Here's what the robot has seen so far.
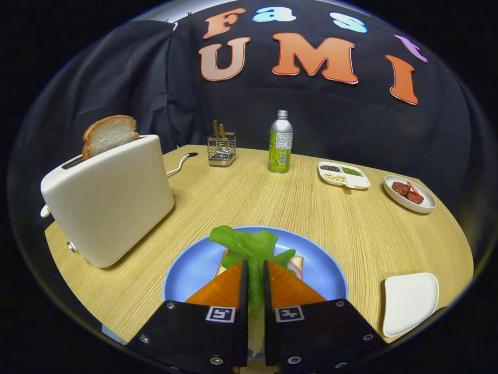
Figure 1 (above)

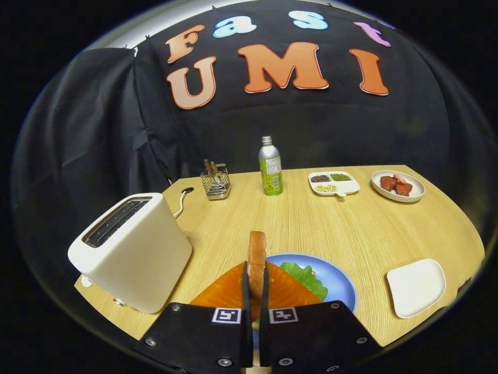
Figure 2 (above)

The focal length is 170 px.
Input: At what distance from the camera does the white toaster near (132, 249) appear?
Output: 17.1 cm.
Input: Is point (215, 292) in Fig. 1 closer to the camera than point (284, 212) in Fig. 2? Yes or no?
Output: Yes.
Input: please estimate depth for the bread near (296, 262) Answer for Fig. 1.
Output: 18.5 cm.
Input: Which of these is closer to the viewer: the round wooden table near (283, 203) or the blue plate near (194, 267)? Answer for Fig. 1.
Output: The blue plate.
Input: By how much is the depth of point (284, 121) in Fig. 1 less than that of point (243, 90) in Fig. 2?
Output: 22.2 cm.
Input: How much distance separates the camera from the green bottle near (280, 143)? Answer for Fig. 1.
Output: 44.7 cm.
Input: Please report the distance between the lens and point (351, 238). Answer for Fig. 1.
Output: 24.1 cm.
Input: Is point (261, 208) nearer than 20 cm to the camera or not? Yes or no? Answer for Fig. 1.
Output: No.
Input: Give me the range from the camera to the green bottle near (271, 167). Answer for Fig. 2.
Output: 49.3 cm.
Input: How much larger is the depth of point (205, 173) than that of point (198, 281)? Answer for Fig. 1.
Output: 32.3 cm.
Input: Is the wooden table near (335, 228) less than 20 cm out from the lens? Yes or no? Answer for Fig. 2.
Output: No.
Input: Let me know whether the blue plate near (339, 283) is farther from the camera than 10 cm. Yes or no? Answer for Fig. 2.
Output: Yes.
